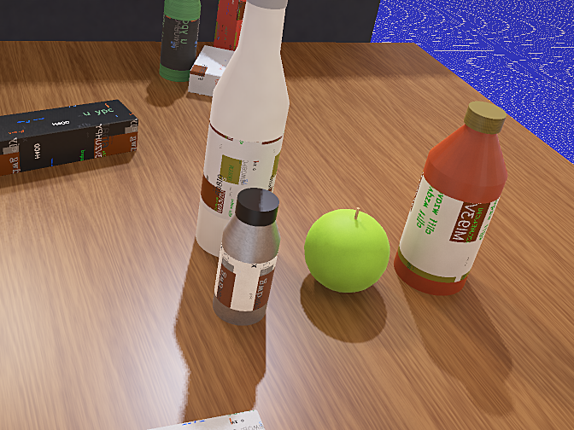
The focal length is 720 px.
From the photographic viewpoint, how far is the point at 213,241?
603mm

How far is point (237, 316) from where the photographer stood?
1.771 feet

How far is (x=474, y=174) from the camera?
55.3 cm

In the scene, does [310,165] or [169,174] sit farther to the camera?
[310,165]

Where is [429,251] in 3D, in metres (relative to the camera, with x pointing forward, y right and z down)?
(0.596, 0.119, 0.030)

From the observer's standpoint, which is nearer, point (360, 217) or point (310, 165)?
point (360, 217)

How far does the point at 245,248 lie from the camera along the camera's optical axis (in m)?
0.505

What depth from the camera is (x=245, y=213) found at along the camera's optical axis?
0.497 metres

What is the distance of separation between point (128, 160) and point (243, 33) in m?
0.242

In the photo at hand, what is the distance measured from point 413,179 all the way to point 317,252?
24.8cm

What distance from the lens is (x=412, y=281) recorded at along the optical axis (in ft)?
2.028

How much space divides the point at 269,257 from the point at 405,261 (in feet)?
0.509

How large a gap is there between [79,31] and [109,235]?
564 millimetres

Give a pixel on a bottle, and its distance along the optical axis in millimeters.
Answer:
(244,121), 536 millimeters

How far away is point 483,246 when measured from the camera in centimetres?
69.3

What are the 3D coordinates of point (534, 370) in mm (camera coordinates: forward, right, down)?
(559, 194, 122)

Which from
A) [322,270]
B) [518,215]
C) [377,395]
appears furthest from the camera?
[518,215]

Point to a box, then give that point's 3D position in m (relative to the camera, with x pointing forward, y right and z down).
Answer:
(28,141), at (0.649, -0.234, -0.067)

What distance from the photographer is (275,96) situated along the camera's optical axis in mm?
537
